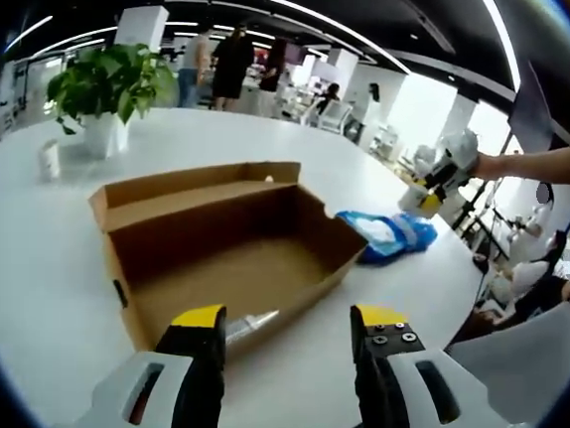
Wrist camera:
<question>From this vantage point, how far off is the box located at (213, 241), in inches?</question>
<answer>11.3 inches</answer>
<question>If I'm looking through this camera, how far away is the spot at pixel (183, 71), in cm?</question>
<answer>196.3 centimetres</answer>
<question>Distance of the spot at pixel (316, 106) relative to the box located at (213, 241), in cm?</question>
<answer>305.2 centimetres</answer>
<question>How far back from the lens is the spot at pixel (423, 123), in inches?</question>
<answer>158.1 inches</answer>
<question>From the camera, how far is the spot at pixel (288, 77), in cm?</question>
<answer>306.1 centimetres</answer>
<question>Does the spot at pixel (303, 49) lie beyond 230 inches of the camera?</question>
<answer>No</answer>
